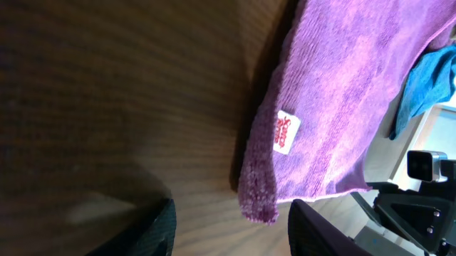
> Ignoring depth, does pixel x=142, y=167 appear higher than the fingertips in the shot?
Yes.
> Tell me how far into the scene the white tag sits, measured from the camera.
I'd say 12.7 centimetres.
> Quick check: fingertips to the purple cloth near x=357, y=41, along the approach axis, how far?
I'd say 10.3 centimetres.
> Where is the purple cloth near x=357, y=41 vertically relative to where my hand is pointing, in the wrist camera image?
Around 5.6 centimetres up, I think.
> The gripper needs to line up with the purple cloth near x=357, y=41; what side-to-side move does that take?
9.1 centimetres to the right or so.
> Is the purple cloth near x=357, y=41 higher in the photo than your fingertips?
Yes.
